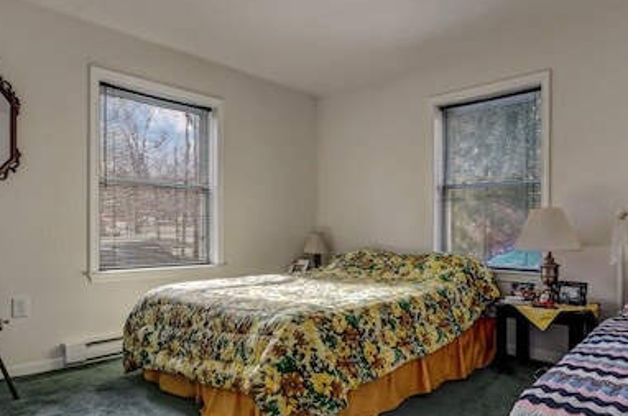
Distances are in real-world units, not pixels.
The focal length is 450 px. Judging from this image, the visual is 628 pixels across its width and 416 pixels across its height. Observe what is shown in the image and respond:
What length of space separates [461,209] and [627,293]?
4.77ft

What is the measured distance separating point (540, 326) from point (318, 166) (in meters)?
2.98

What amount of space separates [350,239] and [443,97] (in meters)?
1.65

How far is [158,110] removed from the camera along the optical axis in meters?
3.96

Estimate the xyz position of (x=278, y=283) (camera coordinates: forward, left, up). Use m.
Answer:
(3.27, 0.23, -0.56)

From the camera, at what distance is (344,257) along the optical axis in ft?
13.6

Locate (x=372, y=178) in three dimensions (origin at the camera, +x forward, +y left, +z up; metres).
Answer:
(4.36, -0.60, 0.28)

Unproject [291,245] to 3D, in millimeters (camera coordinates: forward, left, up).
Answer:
(4688, 195, -406)

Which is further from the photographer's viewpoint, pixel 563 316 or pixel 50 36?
pixel 50 36

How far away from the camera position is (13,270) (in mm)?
3203

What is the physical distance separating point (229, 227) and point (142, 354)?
154 cm

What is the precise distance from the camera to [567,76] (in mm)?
3051

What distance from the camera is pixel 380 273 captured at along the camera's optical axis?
144 inches

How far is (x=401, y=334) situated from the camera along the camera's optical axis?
2439 mm

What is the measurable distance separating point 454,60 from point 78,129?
9.76ft

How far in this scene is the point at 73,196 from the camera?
136 inches

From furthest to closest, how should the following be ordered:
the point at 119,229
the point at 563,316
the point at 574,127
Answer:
the point at 119,229, the point at 574,127, the point at 563,316

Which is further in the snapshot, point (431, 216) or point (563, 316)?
point (431, 216)

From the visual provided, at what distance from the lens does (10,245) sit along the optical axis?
10.5ft

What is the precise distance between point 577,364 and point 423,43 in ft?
9.12

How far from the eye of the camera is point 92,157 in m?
3.53

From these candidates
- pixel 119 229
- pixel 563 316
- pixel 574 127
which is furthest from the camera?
pixel 119 229

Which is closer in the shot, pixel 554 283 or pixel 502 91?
pixel 554 283
